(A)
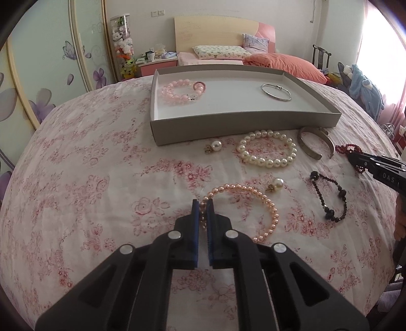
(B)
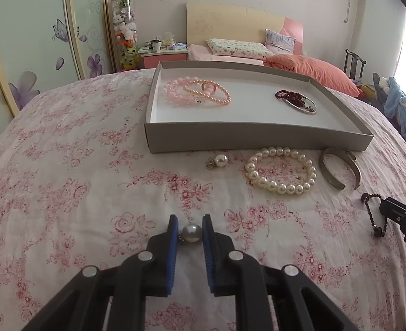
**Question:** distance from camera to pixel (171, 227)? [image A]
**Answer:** 4.6 in

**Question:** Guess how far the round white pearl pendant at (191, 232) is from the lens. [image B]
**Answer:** 4.6 in

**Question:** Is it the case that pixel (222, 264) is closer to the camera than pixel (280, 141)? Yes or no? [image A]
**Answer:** yes

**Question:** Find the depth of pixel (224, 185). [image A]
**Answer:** 5.4 in

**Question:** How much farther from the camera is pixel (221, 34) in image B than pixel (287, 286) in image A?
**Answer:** 65.0 in

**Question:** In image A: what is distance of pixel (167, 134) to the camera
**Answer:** 6.4 in

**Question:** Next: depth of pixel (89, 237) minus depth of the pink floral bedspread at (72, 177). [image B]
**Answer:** -1.4 in

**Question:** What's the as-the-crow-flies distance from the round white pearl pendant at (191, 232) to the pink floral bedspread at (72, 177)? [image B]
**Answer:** 5.1 in

